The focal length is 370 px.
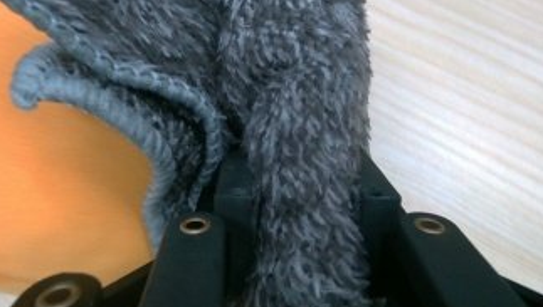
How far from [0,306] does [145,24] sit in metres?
0.135

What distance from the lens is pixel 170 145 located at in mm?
95

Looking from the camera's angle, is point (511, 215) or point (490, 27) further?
point (490, 27)

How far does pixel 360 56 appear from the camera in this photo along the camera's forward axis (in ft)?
0.301

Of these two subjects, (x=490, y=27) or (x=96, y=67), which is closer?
(x=96, y=67)

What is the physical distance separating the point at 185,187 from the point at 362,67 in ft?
0.191

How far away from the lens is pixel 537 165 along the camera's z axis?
17.8 centimetres

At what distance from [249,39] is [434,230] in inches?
2.38

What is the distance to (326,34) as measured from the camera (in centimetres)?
8.8

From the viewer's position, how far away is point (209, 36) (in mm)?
97

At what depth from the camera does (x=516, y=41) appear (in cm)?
19.9

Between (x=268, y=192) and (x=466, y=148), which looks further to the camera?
(x=466, y=148)

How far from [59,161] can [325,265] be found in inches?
5.65

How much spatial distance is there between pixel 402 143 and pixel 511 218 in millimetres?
58

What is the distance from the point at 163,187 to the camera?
0.327ft

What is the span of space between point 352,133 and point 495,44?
0.162 m

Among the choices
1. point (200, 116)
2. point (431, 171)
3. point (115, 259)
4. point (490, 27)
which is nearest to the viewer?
point (200, 116)

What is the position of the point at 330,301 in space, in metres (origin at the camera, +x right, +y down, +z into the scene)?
(0.011, 0.028, 0.070)

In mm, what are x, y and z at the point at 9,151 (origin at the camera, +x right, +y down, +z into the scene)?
(-123, -1, 166)

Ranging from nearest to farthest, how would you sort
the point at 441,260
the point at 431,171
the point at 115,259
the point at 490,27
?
the point at 441,260 < the point at 115,259 < the point at 431,171 < the point at 490,27

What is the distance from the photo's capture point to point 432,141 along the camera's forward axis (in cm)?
17.9

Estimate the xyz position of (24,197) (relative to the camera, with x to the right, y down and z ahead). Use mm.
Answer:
(-111, 20, 160)

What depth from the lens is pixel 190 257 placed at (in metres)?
0.064
